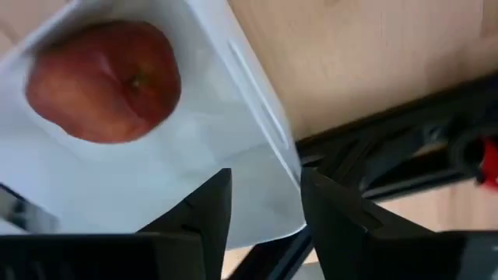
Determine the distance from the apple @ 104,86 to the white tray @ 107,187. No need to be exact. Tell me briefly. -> The actual distance between the apple @ 104,86 and the white tray @ 107,187 is close to 6 in.
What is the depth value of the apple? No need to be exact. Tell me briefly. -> Seen from the camera, the apple lies at a depth of 5 in.
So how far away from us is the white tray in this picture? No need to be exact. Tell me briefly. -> The white tray has a depth from the camera of 9 in.
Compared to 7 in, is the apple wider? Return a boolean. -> False
